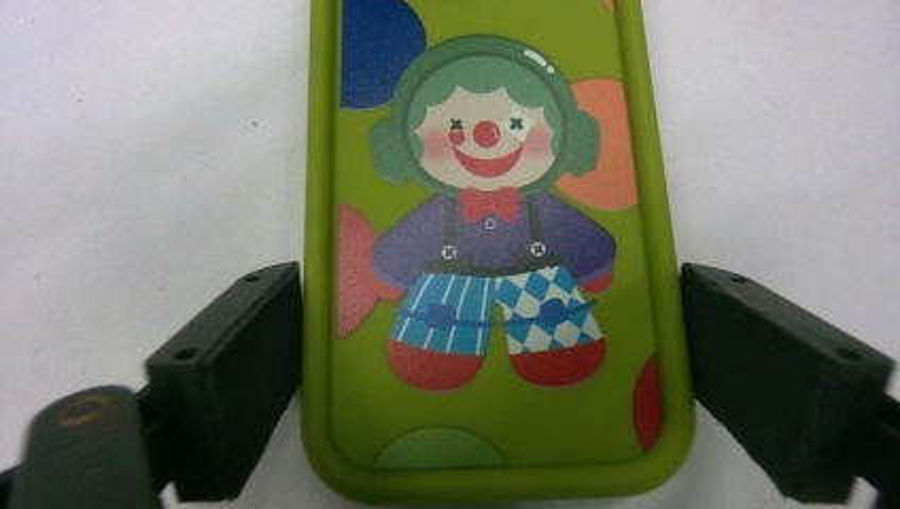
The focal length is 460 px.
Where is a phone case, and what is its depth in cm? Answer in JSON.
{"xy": [497, 378], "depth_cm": 8.6}
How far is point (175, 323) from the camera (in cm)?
10.5
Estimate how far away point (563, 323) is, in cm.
8.7
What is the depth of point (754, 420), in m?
0.07
